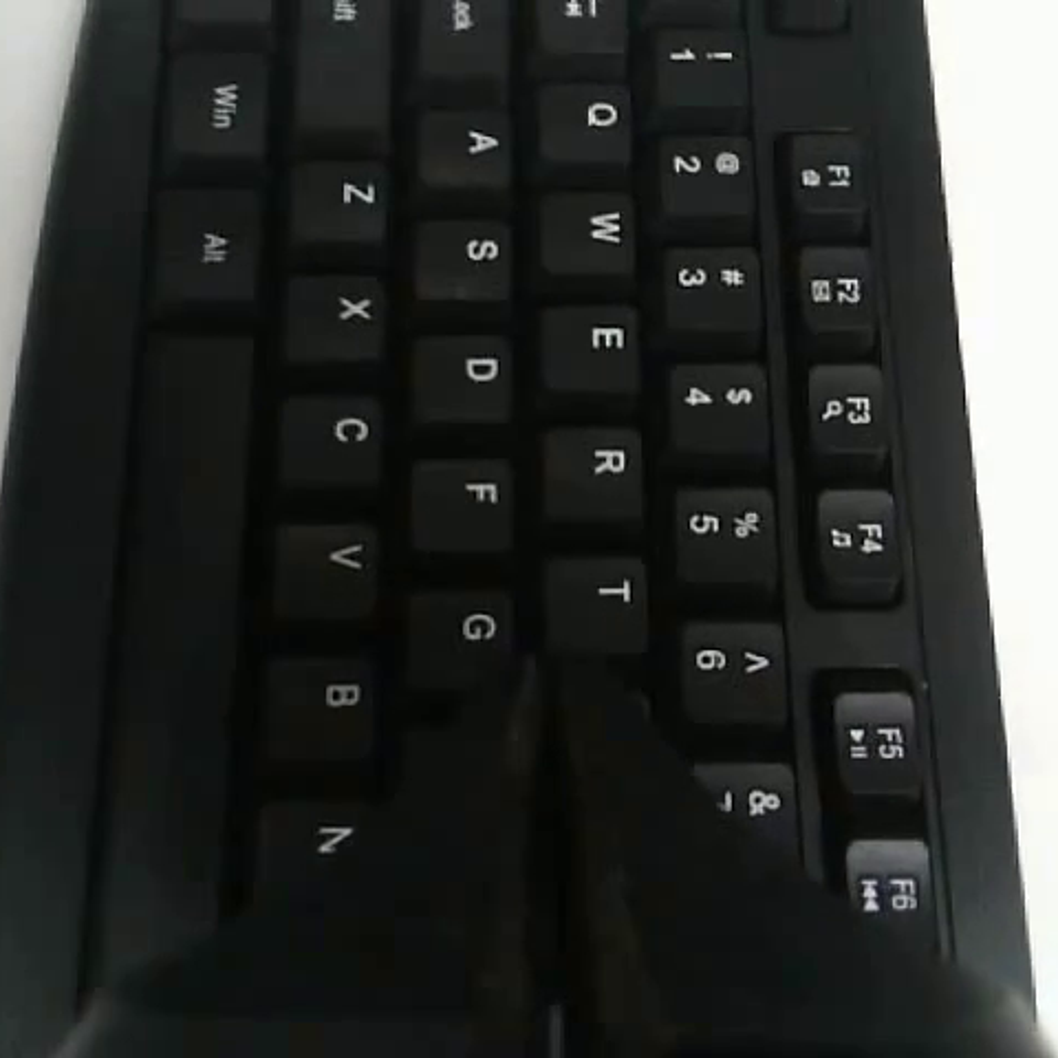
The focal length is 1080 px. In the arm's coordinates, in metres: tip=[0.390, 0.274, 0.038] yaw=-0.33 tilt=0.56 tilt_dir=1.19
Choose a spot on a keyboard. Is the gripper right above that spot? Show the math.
Keyboard: pixel (474, 331)
Spot straight below the gripper: (534, 774)
Error right in the picture ≈ -0.010 m
Error up in the picture ≈ 0.063 m
Picture right, in the arm's axes = (cos(yaw), sin(yaw)) = (cos(-0.33), sin(-0.33)) = (0.946, -0.324)
Picture up, in the arm's axes = (-sin(yaw), cos(yaw)) = (0.324, 0.946)
Move = error right · picture right + error up · picture up = -0.010 · (0.946, -0.324) + 0.063 · (0.324, 0.946) = (0.011, 0.063) m
Goal = tip + move = (0.390, 0.274) + (0.011, 0.063) = (0.401, 0.337) m
Length of the move = √(0.011² + 0.063²) = 0.064 m
Lined up (within 0.02 m)? 0.064 ≥ 0.02, so no
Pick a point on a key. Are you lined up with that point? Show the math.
Key: pixel (342, 34)
Spot straight below the gripper: (534, 774)
Error right in the picture ≈ -0.032 m
Error up in the picture ≈ 0.113 m
Picture right, in the arm's axes = (cos(yaw), sin(yaw)) = (cos(-0.33), sin(-0.33)) = (0.946, -0.324)
Picture up, in the arm's axes = (-sin(yaw), cos(yaw)) = (0.324, 0.946)
Move = error right · picture right + error up · picture up = -0.032 · (0.946, -0.324) + 0.113 · (0.324, 0.946) = (0.006, 0.117) m
Goal = tip + move = (0.390, 0.274) + (0.006, 0.117) = (0.396, 0.391) m
Length of the move = √(0.006² + 0.117²) = 0.117 m
Lined up (within 0.02 m)? 0.117 ≥ 0.02, so no
